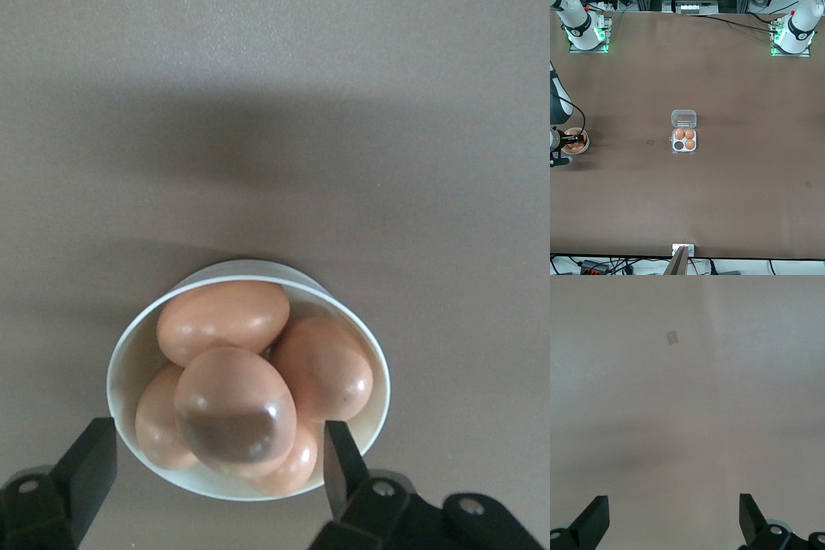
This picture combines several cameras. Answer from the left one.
Estimate the distance from the fingertips to the top egg located at (x=232, y=410). Give it in millimeters.
Answer: 19mm
